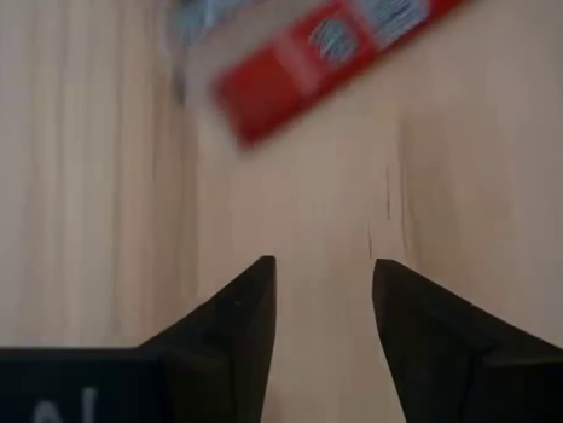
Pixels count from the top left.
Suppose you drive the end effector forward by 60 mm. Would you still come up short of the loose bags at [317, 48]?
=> yep
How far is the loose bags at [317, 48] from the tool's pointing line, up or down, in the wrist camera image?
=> up: 65 mm
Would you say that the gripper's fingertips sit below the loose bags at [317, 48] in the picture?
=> yep
